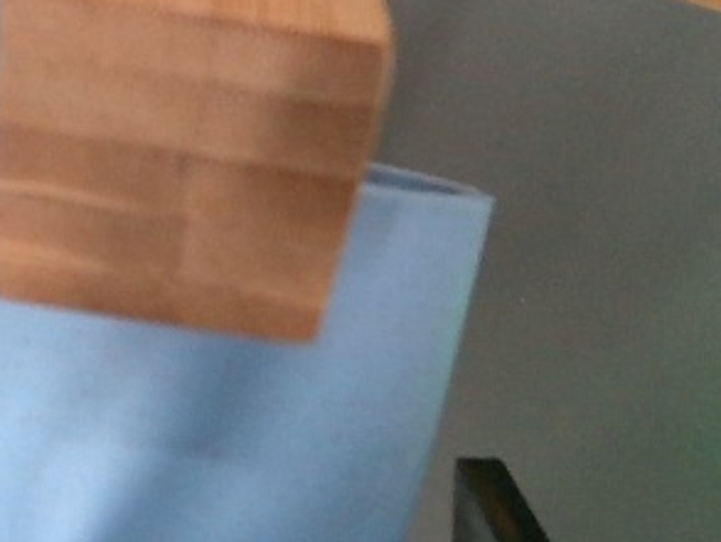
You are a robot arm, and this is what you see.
* **viewer distance to the point at (x=648, y=20):** 42 centimetres.
* **line length the point at (x=124, y=375) to the point at (x=436, y=333):** 3 centimetres.
* **the point at (x=148, y=183) distance from lens:** 7 centimetres.
* **more remote of the point at (x=707, y=252) and the point at (x=124, y=375):** The point at (x=707, y=252).
